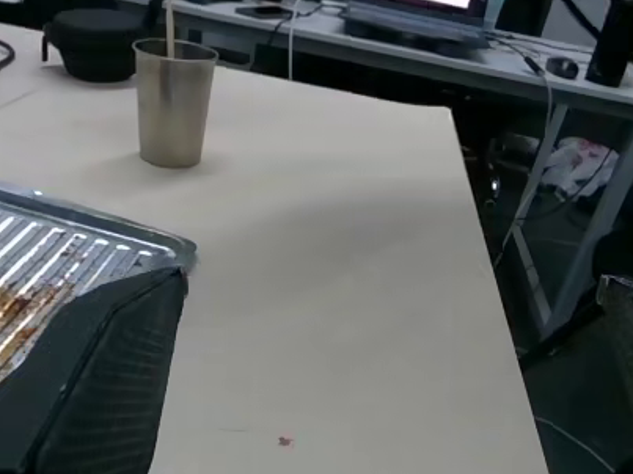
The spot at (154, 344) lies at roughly 89 mm from the camera.
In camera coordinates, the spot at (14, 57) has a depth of 684 mm.
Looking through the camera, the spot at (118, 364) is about 74 mm away.
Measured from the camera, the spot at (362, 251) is 421 mm away.
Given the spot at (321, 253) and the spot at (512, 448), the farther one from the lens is the spot at (321, 253).
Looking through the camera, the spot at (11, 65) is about 660 mm away.
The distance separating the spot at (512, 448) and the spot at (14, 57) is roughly 648 mm.
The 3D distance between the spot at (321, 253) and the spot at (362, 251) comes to 29 mm.
